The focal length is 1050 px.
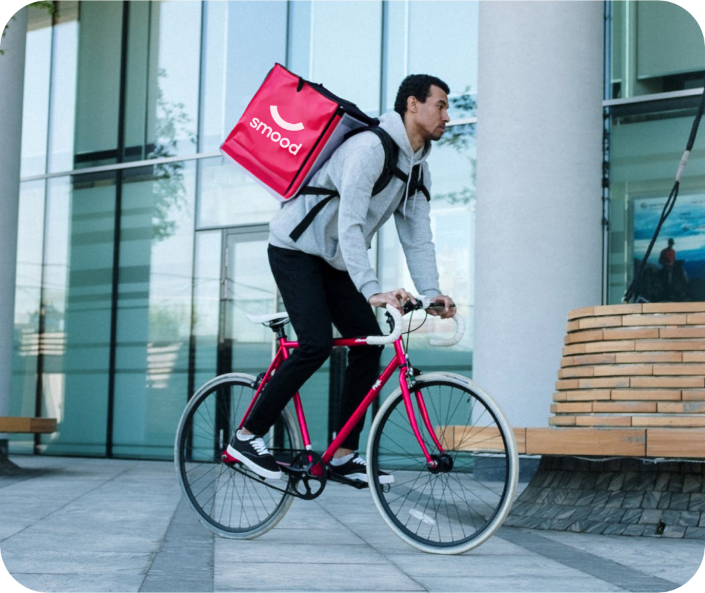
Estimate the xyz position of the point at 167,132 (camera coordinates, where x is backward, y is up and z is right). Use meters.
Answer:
(-13.35, 2.08, -2.35)

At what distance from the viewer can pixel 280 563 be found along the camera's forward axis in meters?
3.65

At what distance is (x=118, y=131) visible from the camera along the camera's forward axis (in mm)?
13703

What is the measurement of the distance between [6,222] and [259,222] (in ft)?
9.48

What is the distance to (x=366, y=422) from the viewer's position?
12.1 meters

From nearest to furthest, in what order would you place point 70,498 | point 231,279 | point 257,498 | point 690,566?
point 690,566
point 257,498
point 70,498
point 231,279

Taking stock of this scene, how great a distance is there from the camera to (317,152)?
419 cm

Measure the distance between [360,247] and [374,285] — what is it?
16 centimetres

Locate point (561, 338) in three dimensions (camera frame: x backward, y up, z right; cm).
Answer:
(-824, -33, 164)

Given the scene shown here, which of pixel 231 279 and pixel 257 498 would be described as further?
pixel 231 279

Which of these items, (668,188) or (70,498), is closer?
(70,498)

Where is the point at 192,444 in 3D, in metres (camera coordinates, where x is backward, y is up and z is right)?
(-5.12, -0.72, -0.78)

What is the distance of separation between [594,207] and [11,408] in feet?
30.0

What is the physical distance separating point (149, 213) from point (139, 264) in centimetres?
66

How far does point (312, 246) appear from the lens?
13.8ft

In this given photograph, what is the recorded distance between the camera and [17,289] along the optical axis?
46.6 feet

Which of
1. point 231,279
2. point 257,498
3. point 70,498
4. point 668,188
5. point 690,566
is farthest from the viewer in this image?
point 231,279

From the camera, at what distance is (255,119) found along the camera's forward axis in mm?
4422

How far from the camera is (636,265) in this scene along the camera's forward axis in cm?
1000

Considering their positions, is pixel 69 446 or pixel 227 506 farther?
pixel 69 446

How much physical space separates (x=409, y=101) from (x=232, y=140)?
0.80 meters

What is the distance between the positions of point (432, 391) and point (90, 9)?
11.6 meters

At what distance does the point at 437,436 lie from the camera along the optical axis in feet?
13.3
